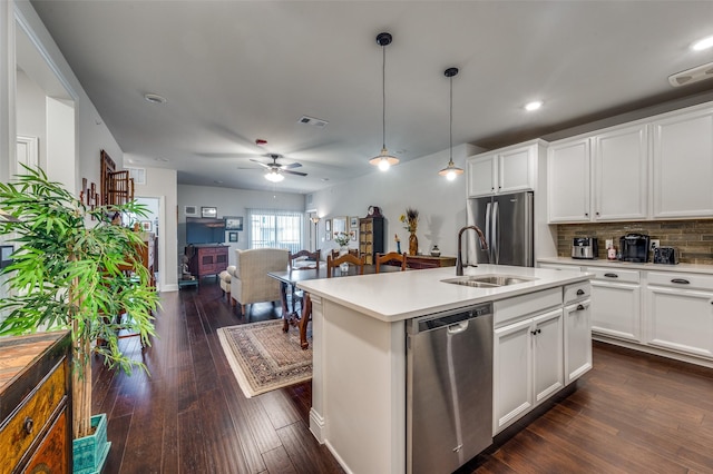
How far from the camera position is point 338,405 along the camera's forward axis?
157cm

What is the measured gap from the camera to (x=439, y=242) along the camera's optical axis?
495 centimetres

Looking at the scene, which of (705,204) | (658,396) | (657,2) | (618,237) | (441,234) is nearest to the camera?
(657,2)

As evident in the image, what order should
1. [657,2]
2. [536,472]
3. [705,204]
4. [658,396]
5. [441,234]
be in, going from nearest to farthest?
[536,472] → [657,2] → [658,396] → [705,204] → [441,234]

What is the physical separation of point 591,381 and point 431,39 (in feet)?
9.91

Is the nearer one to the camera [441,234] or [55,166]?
[55,166]

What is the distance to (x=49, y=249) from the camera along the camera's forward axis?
121 cm

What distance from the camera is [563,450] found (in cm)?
163

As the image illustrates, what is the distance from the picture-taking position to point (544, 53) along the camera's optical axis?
7.50 feet

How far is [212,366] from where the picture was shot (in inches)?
105

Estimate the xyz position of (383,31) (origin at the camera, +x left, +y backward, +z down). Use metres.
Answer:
(-0.19, -2.05, -1.47)

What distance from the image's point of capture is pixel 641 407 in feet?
6.57

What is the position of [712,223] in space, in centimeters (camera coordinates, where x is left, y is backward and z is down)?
(-355, -286, -14)

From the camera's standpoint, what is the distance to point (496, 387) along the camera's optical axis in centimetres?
158

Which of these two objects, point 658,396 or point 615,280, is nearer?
point 658,396

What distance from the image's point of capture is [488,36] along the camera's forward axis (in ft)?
6.86

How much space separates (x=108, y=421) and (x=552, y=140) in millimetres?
5603

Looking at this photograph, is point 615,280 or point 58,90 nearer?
point 58,90

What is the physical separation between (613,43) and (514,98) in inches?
36.1

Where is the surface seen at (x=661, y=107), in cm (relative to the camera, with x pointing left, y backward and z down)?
(-336, -316, -143)

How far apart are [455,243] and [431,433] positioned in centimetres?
364

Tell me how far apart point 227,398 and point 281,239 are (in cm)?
761

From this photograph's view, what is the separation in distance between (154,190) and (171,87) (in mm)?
4092
